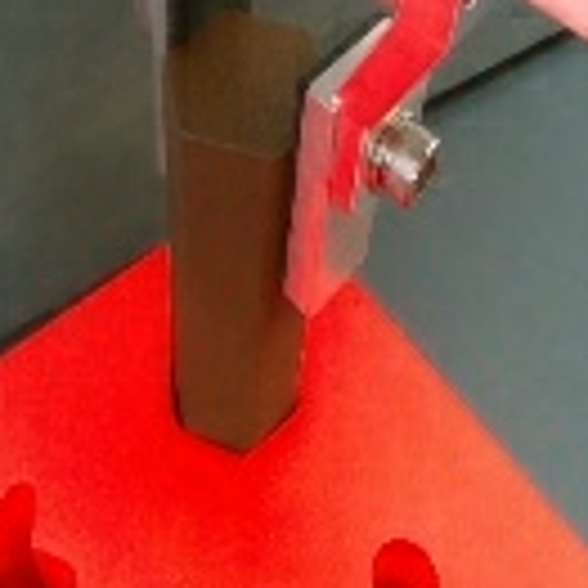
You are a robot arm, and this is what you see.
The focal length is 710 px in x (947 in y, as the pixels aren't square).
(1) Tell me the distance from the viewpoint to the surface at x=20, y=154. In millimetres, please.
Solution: 235 mm.
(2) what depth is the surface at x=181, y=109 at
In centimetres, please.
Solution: 12.3 cm.
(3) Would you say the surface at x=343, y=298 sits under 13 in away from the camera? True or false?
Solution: True.
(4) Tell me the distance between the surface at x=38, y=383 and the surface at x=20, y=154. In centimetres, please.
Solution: 8.3 cm.
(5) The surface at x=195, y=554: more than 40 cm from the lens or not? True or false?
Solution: False.
